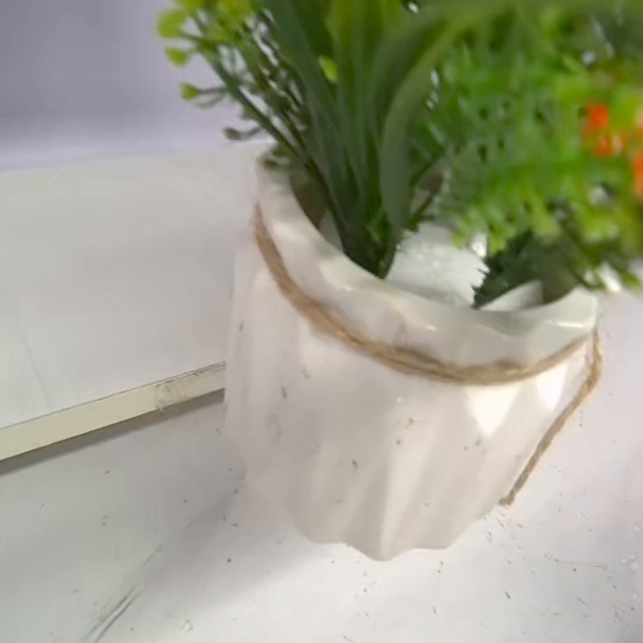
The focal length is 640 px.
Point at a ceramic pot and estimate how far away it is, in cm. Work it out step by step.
Location: (387, 451)
Edge pixels: (230, 329), (535, 449)
Span in the image = sqrt((535 - 230)^2 + (449 - 329)^2) = 328 px
Real span ≈ 8.2 cm
Distance = focal length * real span / span in the image = 640 * 8.2 / 328 = 16.0 cm
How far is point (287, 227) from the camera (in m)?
0.14
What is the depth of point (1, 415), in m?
0.25
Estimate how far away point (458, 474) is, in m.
0.16
